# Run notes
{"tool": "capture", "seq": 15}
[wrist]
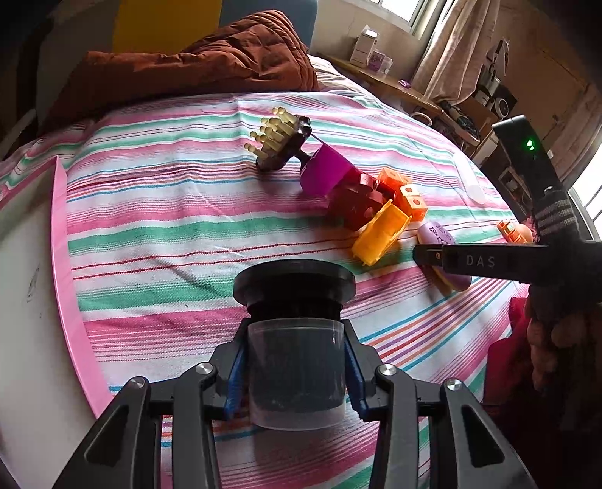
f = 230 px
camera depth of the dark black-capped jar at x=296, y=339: 8.4 centimetres
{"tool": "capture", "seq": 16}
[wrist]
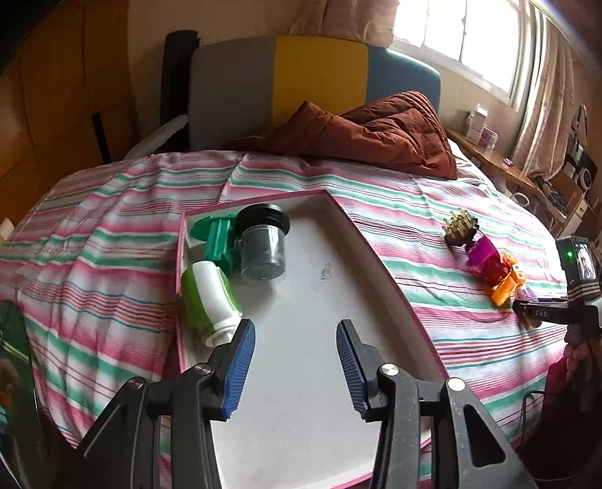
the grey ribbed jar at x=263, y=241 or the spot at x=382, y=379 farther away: The grey ribbed jar at x=263, y=241
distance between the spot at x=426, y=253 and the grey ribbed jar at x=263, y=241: 21.9 centimetres
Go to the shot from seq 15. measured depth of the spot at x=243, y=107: 26.6 centimetres
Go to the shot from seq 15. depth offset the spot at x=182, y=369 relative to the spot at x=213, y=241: -5.3 centimetres
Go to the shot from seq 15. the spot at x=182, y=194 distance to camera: 16.1 centimetres
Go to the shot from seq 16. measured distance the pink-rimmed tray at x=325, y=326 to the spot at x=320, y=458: 11.5 centimetres
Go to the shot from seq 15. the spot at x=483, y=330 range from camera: 16.4 centimetres
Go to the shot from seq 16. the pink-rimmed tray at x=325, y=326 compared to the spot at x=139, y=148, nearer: The pink-rimmed tray at x=325, y=326
